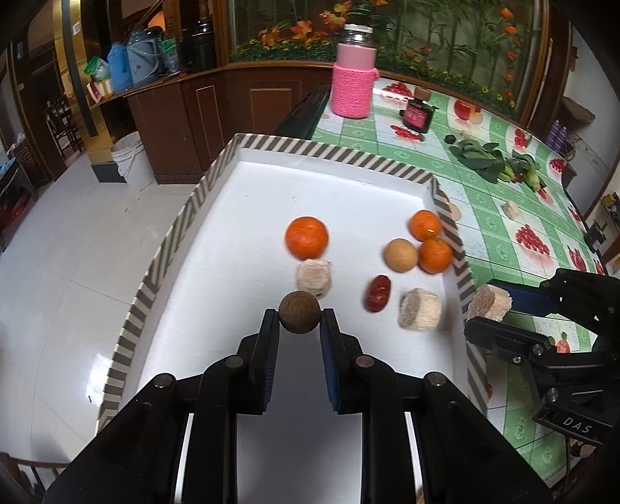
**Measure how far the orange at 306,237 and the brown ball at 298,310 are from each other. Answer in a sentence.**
A straight line from the orange at 306,237 to the brown ball at 298,310 would be 6.7 centimetres long.

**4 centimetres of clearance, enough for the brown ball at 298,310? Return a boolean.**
True

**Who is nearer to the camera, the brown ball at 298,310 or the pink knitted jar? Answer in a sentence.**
Comparing how far the brown ball at 298,310 and the pink knitted jar are from the camera, the nearer is the brown ball.

